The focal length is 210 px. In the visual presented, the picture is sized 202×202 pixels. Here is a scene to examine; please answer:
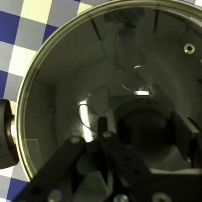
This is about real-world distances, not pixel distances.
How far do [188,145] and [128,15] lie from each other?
0.136 m

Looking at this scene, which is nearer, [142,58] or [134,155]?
[134,155]

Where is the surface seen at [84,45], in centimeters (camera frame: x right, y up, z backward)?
(-1.7, 5.7, -20.9)

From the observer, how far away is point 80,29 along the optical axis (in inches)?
8.16

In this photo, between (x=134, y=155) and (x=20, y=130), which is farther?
(x=20, y=130)

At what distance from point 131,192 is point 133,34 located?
0.161 m

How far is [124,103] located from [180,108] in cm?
6.7

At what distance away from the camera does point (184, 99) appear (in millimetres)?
201

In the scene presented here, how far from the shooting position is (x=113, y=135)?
0.410ft

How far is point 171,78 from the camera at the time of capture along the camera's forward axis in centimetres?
20.1

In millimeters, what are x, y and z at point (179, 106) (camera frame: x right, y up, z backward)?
(77, -5, -201)

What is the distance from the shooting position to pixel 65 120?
21.6 centimetres

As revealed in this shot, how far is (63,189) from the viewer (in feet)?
0.292

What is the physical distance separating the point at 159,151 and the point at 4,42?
0.280 metres

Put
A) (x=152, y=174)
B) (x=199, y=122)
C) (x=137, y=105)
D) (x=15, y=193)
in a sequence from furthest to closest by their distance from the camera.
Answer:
(x=15, y=193), (x=199, y=122), (x=137, y=105), (x=152, y=174)

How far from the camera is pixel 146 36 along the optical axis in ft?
0.664

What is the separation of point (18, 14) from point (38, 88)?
0.158 metres

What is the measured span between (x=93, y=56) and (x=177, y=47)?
0.272ft

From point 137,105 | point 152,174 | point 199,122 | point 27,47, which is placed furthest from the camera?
point 27,47

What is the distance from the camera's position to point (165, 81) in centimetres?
20.2

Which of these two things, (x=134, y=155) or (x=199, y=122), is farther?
(x=199, y=122)

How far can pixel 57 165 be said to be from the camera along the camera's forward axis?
0.320ft

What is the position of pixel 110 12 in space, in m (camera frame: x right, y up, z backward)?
(0.009, 0.087, -0.202)
